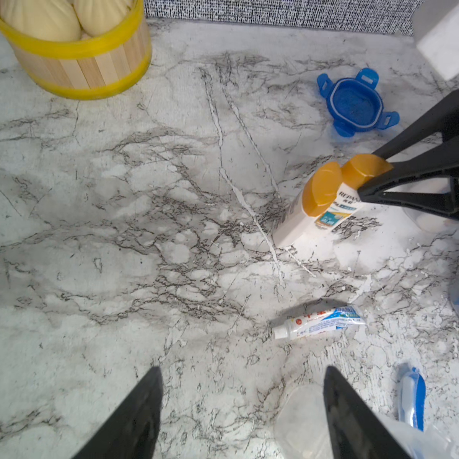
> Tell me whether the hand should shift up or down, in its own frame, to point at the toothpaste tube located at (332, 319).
down
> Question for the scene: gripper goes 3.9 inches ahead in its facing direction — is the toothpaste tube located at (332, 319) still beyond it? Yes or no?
yes
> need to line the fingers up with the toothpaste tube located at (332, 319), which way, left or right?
right
